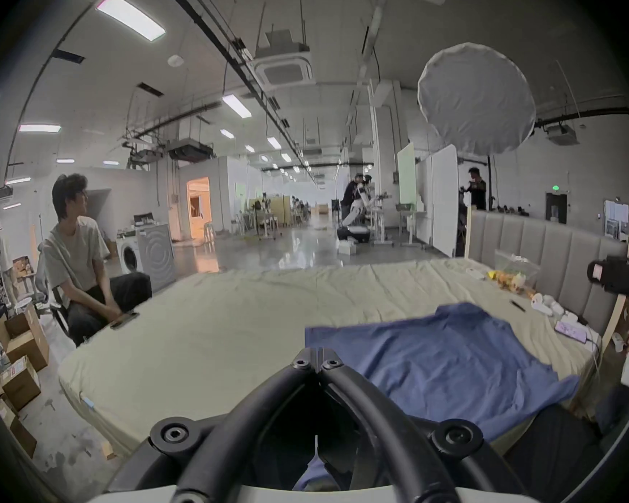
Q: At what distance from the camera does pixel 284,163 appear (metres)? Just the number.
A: 7.33
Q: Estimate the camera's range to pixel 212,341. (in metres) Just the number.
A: 0.55
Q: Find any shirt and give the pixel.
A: 438,363
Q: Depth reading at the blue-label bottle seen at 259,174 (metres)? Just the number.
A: Not visible.
